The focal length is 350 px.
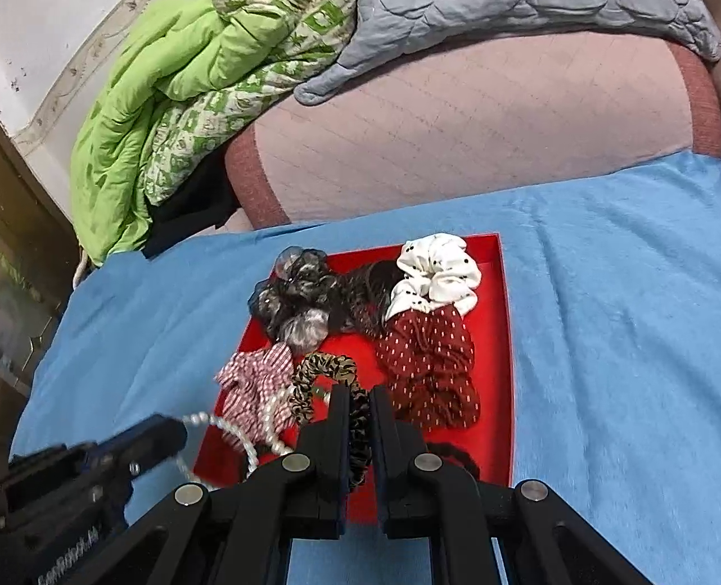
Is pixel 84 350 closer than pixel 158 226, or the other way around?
pixel 84 350

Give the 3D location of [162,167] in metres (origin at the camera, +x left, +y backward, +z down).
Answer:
(0.340, -0.501, -0.221)

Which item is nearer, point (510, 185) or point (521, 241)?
point (521, 241)

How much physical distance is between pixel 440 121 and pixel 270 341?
31.9 centimetres

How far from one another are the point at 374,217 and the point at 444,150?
0.129m

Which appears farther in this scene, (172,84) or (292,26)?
(172,84)

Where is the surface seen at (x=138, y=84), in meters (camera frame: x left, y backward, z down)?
(0.363, -0.406, -0.350)

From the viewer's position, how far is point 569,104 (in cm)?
31.7

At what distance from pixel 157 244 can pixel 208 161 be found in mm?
203

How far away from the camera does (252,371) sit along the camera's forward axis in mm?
277

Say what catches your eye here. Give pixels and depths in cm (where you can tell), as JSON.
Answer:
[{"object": "leopard-print scrunchie", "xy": [323, 368], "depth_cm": 14.4}, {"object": "blue cloth", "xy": [641, 311], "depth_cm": 21.3}, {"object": "tray", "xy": [503, 344]}]

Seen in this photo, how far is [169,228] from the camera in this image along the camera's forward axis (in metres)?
0.587

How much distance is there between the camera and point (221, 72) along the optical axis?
0.382 meters

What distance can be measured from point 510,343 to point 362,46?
14.15 inches

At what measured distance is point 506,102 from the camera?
1.119ft

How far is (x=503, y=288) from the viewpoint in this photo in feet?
0.812

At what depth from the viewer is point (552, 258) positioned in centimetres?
28.7

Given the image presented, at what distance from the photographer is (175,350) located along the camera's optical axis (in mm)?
393
